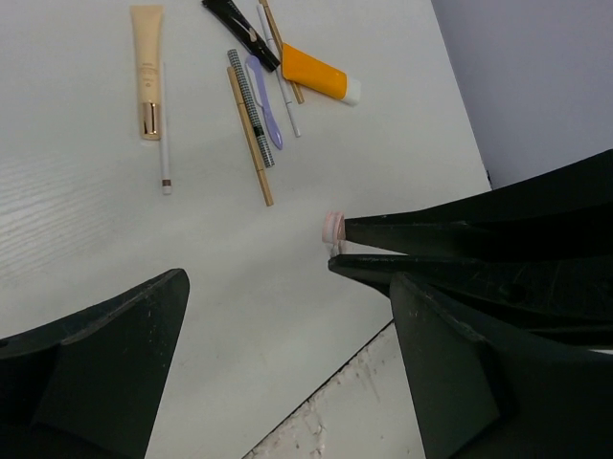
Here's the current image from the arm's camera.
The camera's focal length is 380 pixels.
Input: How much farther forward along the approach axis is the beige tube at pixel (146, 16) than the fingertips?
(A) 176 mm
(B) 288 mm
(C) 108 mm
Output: (B) 288 mm
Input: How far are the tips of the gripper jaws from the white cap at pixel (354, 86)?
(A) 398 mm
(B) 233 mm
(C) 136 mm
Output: (A) 398 mm
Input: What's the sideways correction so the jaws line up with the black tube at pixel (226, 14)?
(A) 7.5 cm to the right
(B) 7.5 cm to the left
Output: (B) 7.5 cm to the left
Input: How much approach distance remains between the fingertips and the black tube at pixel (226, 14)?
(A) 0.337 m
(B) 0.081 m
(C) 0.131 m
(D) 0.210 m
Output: (A) 0.337 m
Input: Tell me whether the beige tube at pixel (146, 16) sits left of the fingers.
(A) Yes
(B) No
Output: (A) Yes
